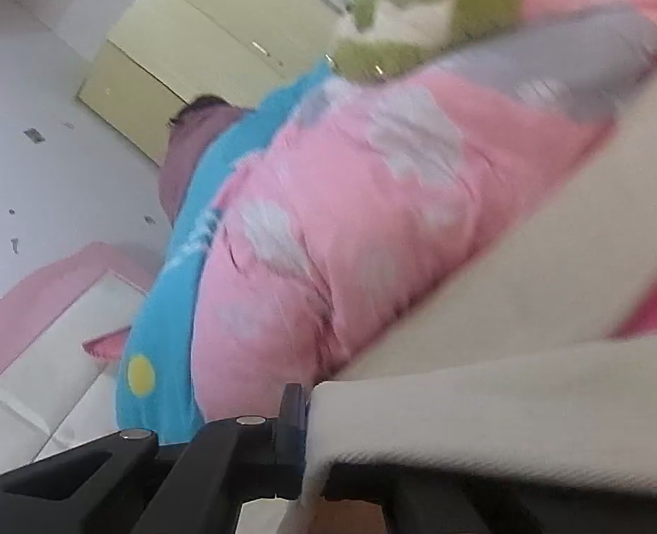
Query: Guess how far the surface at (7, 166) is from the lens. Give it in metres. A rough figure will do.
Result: approx. 1.7 m
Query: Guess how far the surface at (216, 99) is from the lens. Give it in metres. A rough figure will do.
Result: approx. 1.5 m
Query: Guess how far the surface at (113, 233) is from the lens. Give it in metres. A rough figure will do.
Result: approx. 1.9 m
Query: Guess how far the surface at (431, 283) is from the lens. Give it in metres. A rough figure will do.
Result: approx. 0.5 m
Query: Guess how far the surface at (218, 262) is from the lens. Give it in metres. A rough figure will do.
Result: approx. 0.6 m
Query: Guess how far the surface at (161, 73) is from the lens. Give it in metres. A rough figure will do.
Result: approx. 2.1 m
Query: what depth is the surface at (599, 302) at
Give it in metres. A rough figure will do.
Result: approx. 0.3 m
